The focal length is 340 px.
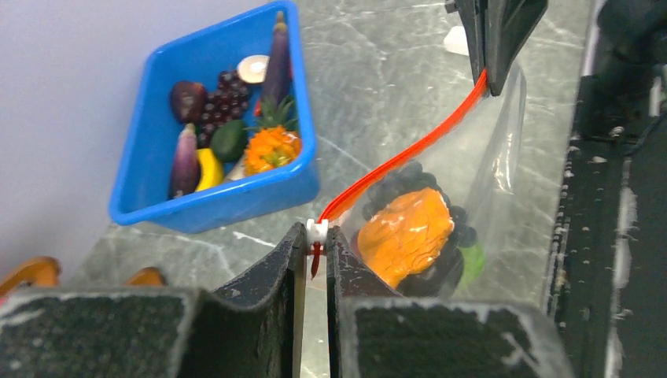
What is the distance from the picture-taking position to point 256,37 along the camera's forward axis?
0.657 meters

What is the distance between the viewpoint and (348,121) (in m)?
0.592

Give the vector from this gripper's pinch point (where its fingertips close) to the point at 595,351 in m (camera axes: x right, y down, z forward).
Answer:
(0.273, 0.146, 0.192)

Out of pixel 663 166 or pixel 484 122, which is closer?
pixel 484 122

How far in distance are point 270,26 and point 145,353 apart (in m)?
0.701

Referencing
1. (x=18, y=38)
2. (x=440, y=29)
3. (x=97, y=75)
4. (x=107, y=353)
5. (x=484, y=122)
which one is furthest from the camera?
(x=440, y=29)

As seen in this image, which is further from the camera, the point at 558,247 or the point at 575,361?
the point at 558,247

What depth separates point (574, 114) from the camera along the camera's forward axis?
475mm

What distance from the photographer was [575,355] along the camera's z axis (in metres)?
0.346

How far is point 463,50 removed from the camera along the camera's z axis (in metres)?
0.582

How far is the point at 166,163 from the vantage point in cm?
58.9

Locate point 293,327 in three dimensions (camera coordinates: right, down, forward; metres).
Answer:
(-0.008, 0.028, 0.070)

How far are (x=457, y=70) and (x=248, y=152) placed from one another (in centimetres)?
37.7

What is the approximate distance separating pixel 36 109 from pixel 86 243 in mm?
245

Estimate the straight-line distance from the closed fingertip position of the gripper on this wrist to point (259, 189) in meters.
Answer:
0.318

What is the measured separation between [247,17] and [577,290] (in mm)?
659

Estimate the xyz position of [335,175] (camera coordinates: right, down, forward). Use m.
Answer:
(0.005, -0.025, 0.544)

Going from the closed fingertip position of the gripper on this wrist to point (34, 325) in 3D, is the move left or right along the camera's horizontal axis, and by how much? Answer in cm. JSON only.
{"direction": "left", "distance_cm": 2.2}

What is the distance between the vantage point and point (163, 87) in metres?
0.644

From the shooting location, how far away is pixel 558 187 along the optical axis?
0.435 meters

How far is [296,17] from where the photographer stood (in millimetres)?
578

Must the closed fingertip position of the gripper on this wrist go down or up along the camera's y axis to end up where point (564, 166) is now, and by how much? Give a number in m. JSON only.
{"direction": "up", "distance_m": 0.050}

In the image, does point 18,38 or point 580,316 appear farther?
point 18,38

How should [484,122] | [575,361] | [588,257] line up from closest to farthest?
[484,122], [575,361], [588,257]

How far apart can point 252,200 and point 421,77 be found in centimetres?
36.0

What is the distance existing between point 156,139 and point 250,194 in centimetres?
24.4

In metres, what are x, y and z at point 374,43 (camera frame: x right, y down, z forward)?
(0.084, -0.292, 0.672)
